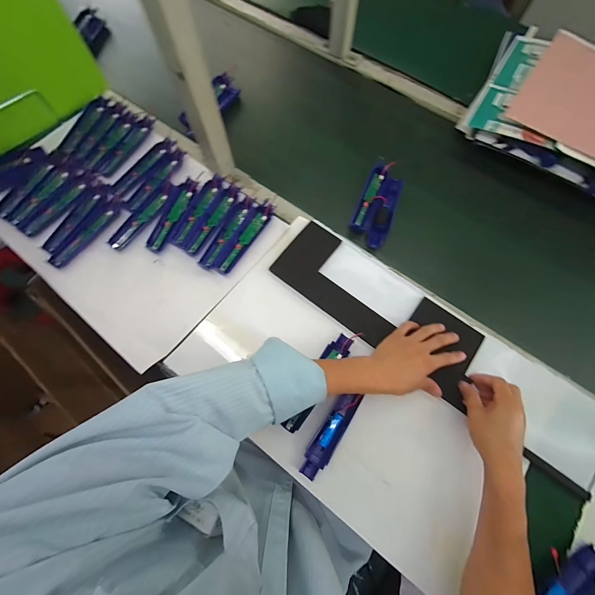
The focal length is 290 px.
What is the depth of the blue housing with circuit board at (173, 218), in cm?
55.6
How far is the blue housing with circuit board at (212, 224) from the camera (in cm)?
55.1
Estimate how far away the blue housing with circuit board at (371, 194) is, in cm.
58.4
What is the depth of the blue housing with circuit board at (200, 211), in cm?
55.6
